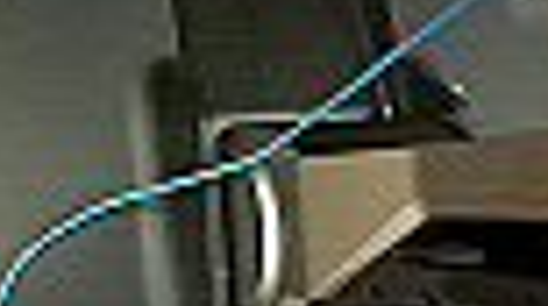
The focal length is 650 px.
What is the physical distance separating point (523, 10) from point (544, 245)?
0.34m

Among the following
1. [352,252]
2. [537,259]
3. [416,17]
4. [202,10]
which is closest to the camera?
[537,259]

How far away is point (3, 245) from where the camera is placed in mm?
372

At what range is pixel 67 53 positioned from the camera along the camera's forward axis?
0.41 meters

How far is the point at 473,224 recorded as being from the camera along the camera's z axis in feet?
1.20

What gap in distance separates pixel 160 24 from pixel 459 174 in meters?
0.22

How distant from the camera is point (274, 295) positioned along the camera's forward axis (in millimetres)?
403

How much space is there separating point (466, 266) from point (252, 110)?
0.19m

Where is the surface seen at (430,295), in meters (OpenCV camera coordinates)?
(0.078, 0.072, 0.354)

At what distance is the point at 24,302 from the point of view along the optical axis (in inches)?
14.67

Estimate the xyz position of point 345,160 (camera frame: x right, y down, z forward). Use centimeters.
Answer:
(3.9, 0.4, 38.1)

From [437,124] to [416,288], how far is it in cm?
12.8

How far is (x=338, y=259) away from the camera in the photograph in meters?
0.37

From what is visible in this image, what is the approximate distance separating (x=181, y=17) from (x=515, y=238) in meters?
0.26

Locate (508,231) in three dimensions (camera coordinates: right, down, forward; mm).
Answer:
(114, 38, 348)

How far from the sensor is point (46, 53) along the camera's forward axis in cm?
40.1

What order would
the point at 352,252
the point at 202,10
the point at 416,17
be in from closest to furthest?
the point at 352,252 → the point at 202,10 → the point at 416,17

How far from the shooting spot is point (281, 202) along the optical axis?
404 mm

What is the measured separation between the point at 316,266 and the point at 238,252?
5.2 cm

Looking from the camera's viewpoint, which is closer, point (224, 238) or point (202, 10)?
point (224, 238)

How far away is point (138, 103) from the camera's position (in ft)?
1.37

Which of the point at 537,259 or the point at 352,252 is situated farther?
the point at 352,252

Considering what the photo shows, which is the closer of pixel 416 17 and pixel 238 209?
pixel 238 209
